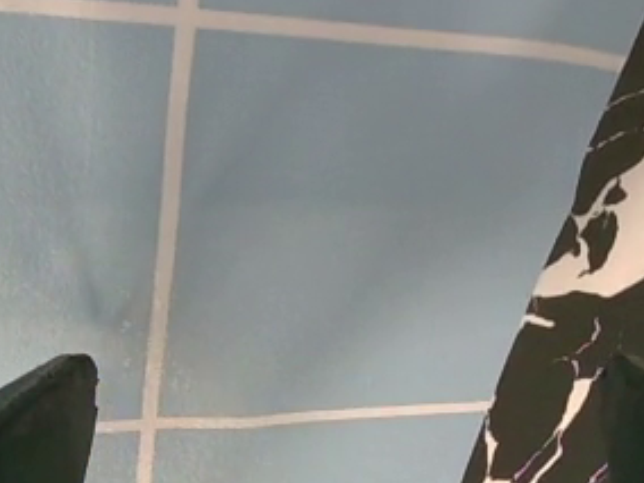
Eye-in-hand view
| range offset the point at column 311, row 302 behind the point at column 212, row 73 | 1.2 inches. |
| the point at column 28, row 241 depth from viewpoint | 5.8 inches. |
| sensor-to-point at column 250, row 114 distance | 5.6 inches. |
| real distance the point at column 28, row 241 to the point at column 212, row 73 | 1.6 inches. |
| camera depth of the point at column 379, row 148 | 6.0 inches. |
